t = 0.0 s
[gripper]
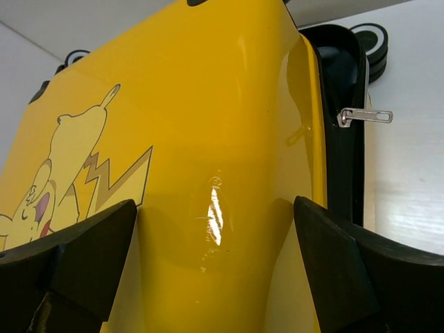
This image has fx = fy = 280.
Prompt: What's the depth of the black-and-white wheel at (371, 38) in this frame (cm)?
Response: I'd say 33 centimetres.

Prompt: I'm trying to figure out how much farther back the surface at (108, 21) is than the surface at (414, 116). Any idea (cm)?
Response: It's 29 centimetres deeper.

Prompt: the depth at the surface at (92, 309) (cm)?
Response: Roughly 10 centimetres from the viewpoint.

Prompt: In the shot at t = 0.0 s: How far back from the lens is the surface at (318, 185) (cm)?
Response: I'd say 17 centimetres.

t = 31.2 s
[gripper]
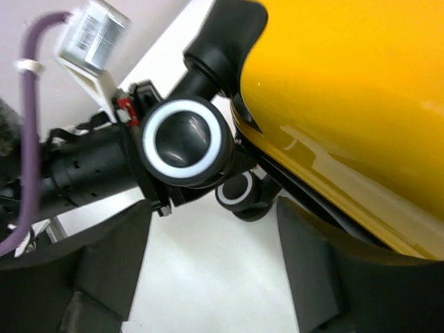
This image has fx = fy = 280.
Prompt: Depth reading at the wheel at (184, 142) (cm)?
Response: I'd say 16 centimetres.

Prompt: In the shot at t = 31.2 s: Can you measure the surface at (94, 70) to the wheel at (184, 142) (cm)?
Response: About 8 centimetres, straight-line.

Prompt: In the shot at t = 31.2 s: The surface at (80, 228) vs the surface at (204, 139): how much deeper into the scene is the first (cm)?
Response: By about 32 centimetres.

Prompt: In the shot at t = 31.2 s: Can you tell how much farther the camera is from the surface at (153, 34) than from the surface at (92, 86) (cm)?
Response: That's about 48 centimetres.

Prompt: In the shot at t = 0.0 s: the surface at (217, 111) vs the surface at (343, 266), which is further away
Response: The surface at (217, 111), by depth.

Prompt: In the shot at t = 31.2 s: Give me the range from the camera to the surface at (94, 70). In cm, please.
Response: About 17 centimetres from the camera.

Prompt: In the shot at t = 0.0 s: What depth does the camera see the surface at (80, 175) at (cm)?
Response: Approximately 21 centimetres.

